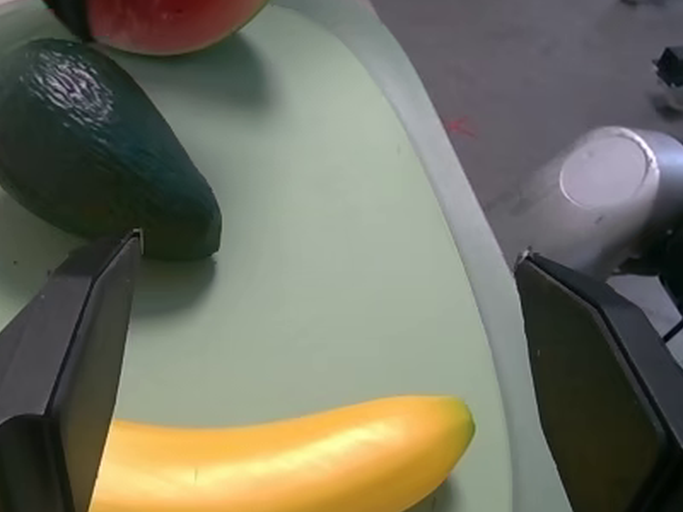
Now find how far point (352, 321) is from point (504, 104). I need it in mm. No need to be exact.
About 1438 millimetres, straight-line.
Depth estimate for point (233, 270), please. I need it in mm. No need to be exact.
Estimated at 234 millimetres.
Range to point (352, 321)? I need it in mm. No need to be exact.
Close to 226 millimetres.
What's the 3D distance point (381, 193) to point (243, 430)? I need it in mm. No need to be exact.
Straight line: 122 millimetres.
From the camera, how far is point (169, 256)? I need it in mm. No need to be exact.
222 millimetres from the camera.
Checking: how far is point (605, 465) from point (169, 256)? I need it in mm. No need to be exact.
159 millimetres or so.
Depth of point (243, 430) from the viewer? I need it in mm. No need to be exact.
I'd estimate 171 millimetres.
